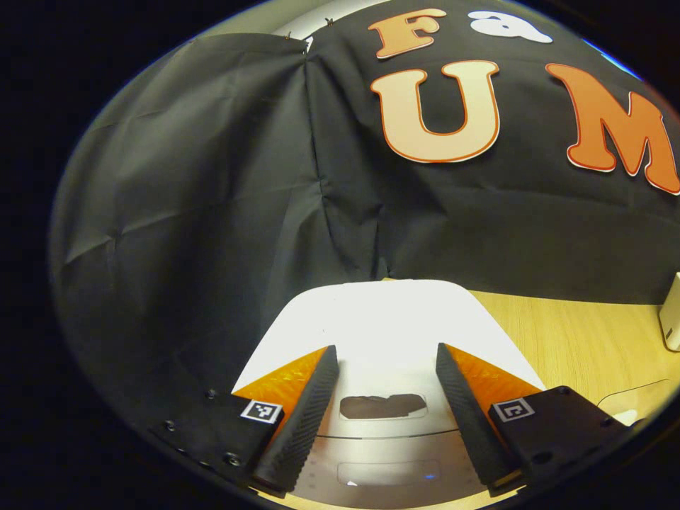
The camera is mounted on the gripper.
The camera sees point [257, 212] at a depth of 48.0 centimeters.
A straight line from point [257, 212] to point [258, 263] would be 13.1 centimeters long.
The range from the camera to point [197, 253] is 43.7 centimeters.
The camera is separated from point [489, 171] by 24.0 centimeters.
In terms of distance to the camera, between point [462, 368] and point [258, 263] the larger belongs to point [258, 263].
